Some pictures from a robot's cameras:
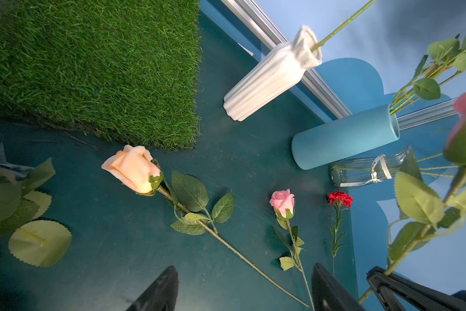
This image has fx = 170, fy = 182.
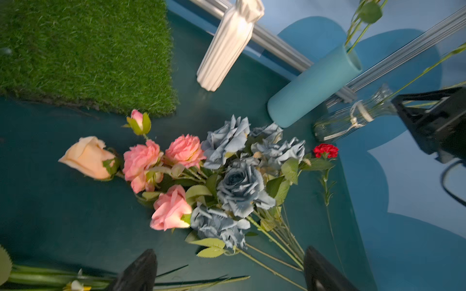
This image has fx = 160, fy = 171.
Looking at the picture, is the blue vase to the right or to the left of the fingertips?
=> Right.
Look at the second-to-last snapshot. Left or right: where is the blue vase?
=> Right.
